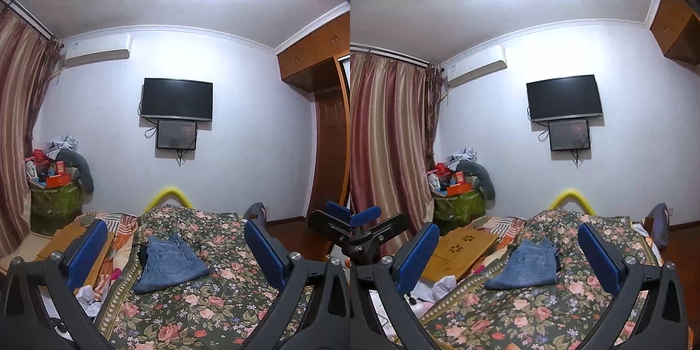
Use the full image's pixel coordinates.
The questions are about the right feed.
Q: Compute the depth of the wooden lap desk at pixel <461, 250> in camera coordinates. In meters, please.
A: About 0.815 meters
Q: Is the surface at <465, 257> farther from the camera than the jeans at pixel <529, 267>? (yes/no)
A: Yes
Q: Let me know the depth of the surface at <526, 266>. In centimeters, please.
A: About 56.6 centimeters
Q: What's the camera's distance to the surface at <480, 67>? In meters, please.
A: About 1.650 meters
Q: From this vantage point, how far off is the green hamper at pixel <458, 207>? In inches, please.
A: About 64.2 inches
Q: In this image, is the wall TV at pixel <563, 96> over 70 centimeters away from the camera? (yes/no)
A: Yes
